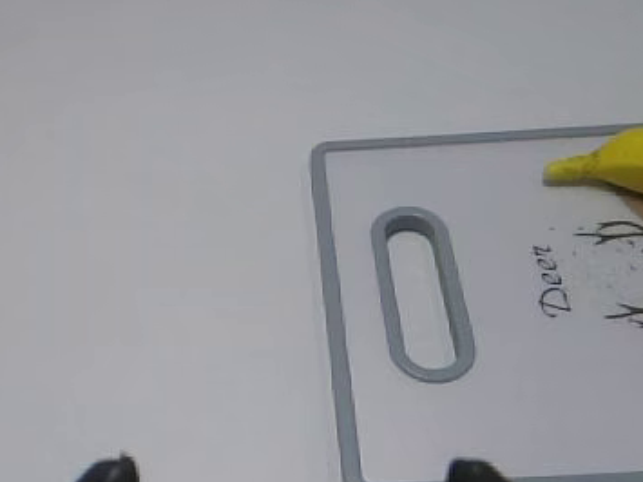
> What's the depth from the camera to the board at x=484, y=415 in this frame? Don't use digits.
Thirty-nine centimetres
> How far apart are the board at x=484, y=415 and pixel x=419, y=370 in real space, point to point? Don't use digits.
Four centimetres
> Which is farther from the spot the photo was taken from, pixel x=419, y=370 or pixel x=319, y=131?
Pixel x=319, y=131
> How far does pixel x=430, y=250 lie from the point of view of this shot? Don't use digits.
Forty-seven centimetres
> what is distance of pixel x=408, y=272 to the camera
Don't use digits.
Forty-six centimetres
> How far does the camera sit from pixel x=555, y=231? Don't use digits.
Forty-seven centimetres
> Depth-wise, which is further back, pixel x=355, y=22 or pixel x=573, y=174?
Pixel x=355, y=22
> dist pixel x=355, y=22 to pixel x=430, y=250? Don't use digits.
Twenty-two centimetres
